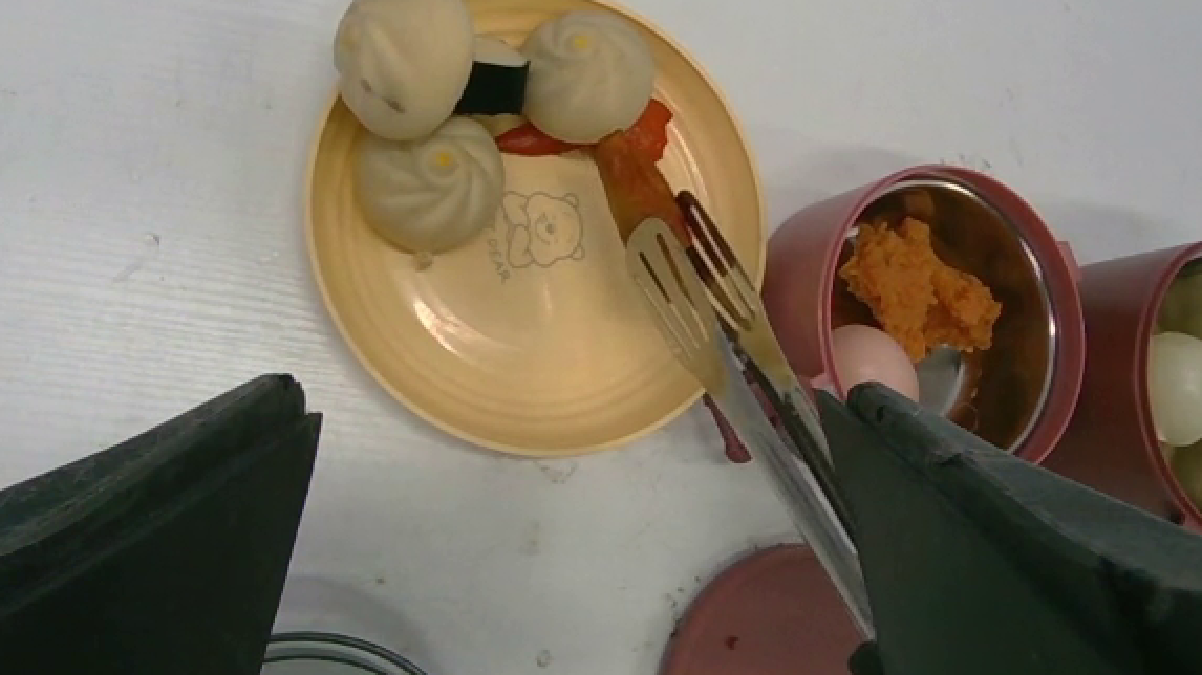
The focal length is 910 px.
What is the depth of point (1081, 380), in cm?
41.3
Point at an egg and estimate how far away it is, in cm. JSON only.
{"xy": [1186, 372], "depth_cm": 47.3}
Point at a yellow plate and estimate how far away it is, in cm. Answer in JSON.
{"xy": [506, 336], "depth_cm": 38.7}
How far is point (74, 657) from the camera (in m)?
0.084
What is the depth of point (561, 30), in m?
0.373
